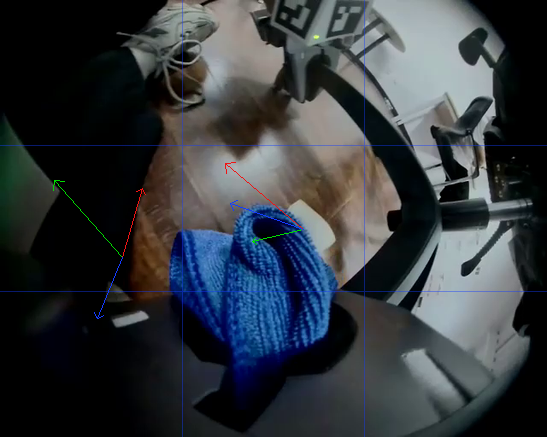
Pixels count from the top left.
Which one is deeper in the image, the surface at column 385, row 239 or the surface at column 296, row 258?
the surface at column 385, row 239

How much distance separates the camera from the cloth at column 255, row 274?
70 millimetres

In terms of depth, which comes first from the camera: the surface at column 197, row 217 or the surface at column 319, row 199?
the surface at column 197, row 217

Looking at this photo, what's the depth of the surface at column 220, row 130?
150 millimetres

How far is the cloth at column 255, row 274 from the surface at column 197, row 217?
102 millimetres

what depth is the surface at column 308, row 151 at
215 millimetres

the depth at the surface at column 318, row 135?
235 millimetres

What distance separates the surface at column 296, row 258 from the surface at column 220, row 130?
182 millimetres

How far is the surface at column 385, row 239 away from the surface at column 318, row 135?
390 millimetres

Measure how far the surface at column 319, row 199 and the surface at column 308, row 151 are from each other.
89 millimetres

